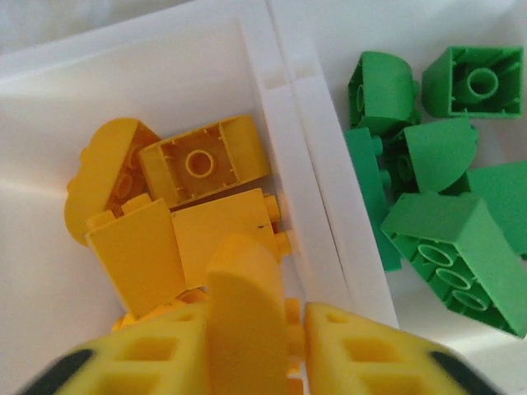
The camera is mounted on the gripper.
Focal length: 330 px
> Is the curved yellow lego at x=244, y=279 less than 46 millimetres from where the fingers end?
yes
